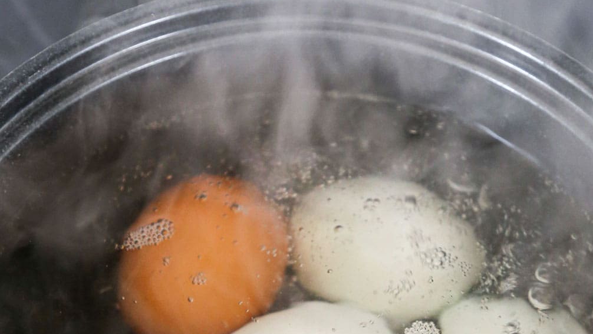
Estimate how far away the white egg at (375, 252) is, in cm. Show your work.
Edge pixels: (292, 251), (484, 252)
True span ≈ 5.1 cm
Apparent span = √((484 - 292)² + (252 - 251)²) = 192 px
Focal length ≈ 1800 px
Depth = focal length × true span / apparent span = 1800 × 5.1 / 192 = 47.8 cm
